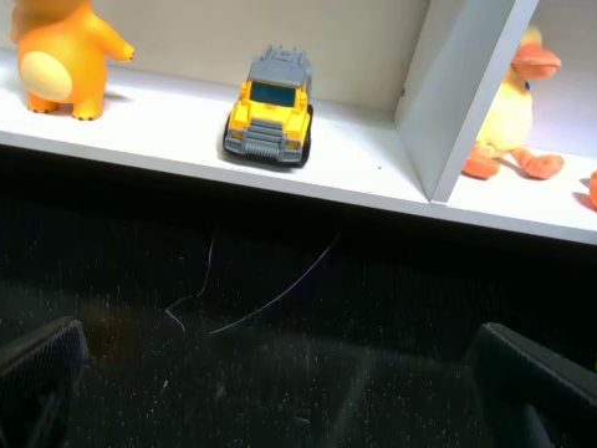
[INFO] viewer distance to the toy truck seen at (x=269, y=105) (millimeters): 286
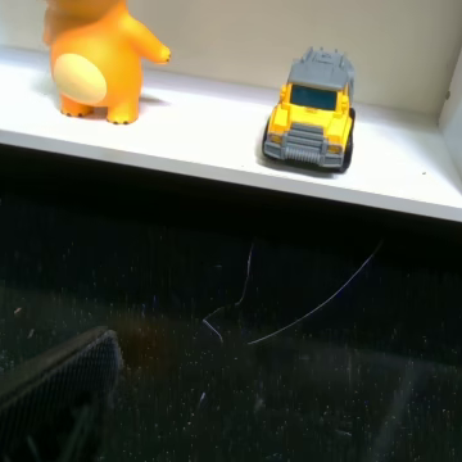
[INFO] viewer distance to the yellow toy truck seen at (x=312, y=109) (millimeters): 285
